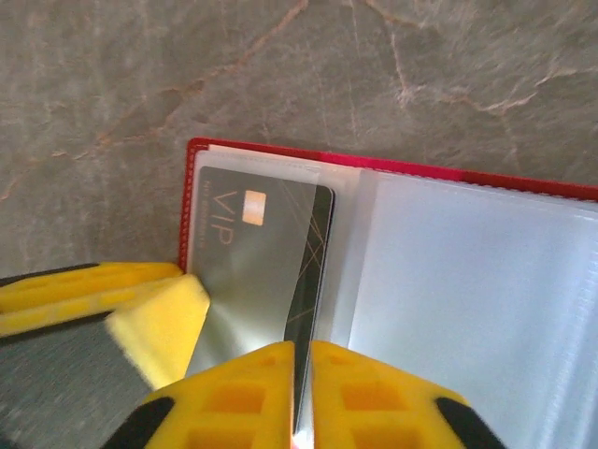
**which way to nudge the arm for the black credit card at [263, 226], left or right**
left

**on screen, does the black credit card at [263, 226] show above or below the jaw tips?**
above

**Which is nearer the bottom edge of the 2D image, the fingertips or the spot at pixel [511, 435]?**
the spot at pixel [511, 435]

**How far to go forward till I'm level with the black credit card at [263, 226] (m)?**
0.040 m

